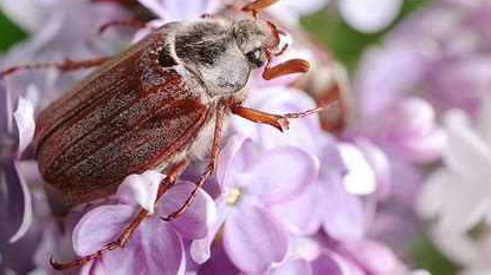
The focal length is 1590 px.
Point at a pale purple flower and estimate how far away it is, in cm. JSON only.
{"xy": [152, 231], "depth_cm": 14.4}
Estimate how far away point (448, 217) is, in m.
0.176
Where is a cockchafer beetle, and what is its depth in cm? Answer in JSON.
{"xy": [156, 107], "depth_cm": 14.2}
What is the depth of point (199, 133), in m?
0.144
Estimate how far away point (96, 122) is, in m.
0.143
